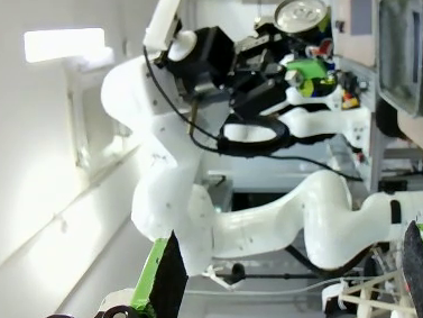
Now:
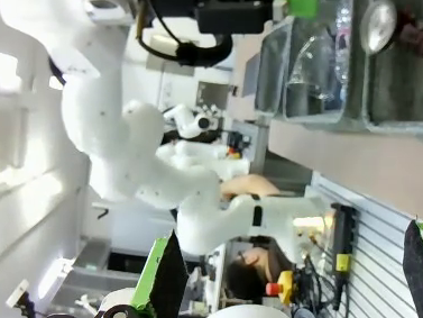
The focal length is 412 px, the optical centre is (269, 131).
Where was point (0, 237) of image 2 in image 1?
[117, 210]
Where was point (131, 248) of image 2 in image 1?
[253, 187]
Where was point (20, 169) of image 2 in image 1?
[130, 136]
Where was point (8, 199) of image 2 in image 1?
[120, 170]
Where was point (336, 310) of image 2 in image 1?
out of view
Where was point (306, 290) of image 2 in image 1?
out of view
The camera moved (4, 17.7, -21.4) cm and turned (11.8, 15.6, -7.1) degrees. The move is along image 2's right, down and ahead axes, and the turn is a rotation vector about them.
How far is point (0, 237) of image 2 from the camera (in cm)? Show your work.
In image 1: (117, 210)
Lens distortion: too large to triangulate
Depth: about 281.7 cm
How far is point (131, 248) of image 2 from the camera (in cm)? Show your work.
In image 1: (253, 187)
Lens distortion: too large to triangulate
Depth: about 606.2 cm
